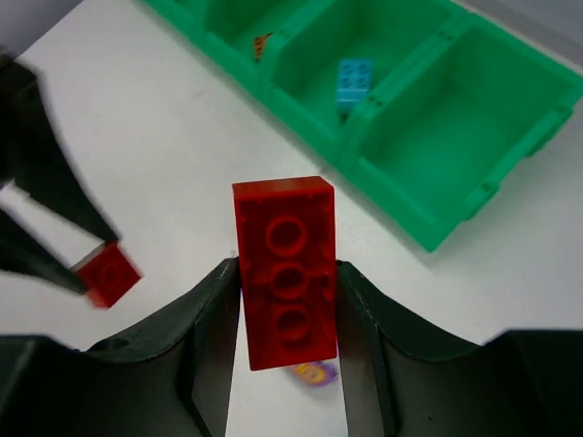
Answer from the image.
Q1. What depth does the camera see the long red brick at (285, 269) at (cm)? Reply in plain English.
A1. It's 13.5 centimeters away.

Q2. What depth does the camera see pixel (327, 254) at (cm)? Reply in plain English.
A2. It's 13.5 centimeters away.

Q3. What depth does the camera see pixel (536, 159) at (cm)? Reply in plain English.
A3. It's 38.7 centimeters away.

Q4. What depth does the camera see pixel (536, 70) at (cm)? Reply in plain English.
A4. It's 34.1 centimeters away.

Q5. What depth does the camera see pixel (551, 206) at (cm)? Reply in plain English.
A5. It's 37.1 centimeters away.

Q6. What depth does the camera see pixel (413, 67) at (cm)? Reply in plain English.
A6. It's 35.5 centimeters away.

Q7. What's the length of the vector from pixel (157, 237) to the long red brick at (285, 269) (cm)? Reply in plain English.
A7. About 34.1 centimeters apart.

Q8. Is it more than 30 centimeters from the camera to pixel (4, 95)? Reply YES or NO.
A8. NO.

